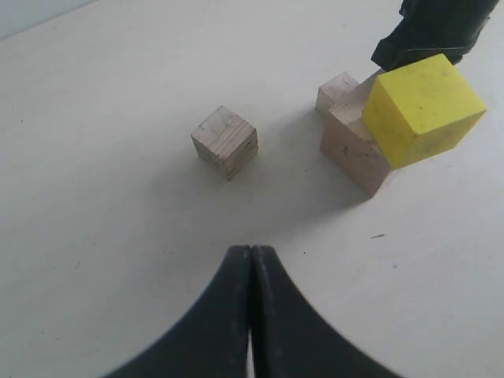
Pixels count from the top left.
<question>If you sort the bright yellow cube @ <421, 106> and the layered plywood cube @ <225, 142> by x ascending, which is at index 0, the layered plywood cube @ <225, 142> or the bright yellow cube @ <421, 106>?</question>
<answer>The layered plywood cube</answer>
<question>Which direction would be a mistaken instruction for sliding from the bright yellow cube @ <421, 106> over to the layered plywood cube @ <225, 142> in this image, left or right?</question>
<answer>Right</answer>
<question>Does dragging the large pale wood cube @ <354, 150> leftward take it away from the middle of the image?</question>
<answer>No</answer>
<question>The large pale wood cube @ <354, 150> sits toward which compass direction, east or west, if this photo was taken with the camera level and looking north?</question>
<answer>East</answer>
